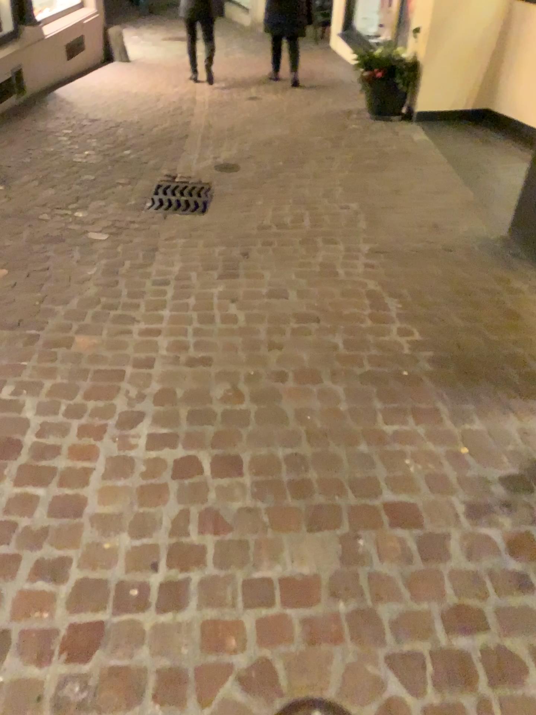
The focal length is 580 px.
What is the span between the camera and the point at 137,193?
12.6 feet

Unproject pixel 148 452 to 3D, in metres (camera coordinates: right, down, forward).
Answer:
(-0.36, 0.31, 1.79)

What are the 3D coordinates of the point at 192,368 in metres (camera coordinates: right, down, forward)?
(-0.28, 0.07, 2.17)

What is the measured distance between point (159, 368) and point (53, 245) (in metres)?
1.28

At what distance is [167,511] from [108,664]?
1.42 ft

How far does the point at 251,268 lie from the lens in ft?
9.59

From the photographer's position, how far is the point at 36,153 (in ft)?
14.4

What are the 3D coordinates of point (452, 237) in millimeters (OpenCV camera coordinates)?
(1048, -635, 3301)

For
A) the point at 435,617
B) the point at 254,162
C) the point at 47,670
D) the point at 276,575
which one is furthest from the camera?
the point at 254,162

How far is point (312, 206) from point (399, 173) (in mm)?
1029

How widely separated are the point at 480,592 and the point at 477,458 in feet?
1.61

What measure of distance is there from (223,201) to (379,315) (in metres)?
1.67

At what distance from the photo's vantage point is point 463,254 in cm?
310

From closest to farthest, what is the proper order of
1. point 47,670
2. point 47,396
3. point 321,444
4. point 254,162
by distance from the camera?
point 47,670, point 321,444, point 47,396, point 254,162

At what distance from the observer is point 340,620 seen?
1.33 meters

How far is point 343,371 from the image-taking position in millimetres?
2176

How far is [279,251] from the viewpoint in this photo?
310cm

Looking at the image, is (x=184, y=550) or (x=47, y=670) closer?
(x=47, y=670)

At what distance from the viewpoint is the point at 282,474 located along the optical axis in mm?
1719

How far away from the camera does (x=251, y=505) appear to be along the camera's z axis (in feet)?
5.31

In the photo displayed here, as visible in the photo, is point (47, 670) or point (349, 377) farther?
point (349, 377)

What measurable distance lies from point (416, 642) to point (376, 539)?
283mm

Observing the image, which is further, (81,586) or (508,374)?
(508,374)
